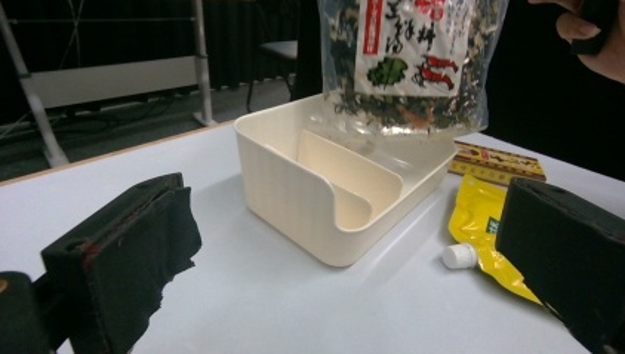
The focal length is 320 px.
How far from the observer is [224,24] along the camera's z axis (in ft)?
7.177

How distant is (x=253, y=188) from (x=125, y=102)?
2.068 m

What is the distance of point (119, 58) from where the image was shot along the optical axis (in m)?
1.649

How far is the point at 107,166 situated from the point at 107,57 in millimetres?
1588

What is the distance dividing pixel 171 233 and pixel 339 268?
216 mm

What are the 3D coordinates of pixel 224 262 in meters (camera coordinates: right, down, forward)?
(-0.073, 0.071, 0.266)

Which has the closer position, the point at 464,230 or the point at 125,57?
the point at 464,230

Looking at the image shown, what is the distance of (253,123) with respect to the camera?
0.295 m

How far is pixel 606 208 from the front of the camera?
0.387 m

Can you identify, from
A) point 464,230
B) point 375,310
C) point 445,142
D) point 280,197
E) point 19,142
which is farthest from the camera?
point 19,142

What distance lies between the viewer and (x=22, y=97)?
4.879ft

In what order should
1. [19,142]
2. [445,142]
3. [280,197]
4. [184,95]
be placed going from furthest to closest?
[184,95] > [19,142] > [445,142] > [280,197]

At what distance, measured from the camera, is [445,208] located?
36.0cm

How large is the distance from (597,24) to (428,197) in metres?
0.218

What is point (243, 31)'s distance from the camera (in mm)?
2304

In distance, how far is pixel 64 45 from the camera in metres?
1.455

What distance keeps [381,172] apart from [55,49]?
176.0cm

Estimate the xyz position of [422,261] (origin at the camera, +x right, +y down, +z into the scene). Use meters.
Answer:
(0.099, 0.076, 0.287)

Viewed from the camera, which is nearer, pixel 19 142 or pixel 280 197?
pixel 280 197

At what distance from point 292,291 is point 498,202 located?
24.4cm

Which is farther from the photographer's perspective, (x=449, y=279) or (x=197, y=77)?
(x=197, y=77)

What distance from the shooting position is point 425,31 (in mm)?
281

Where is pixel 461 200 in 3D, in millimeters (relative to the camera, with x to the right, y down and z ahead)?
(159, 25, 343)
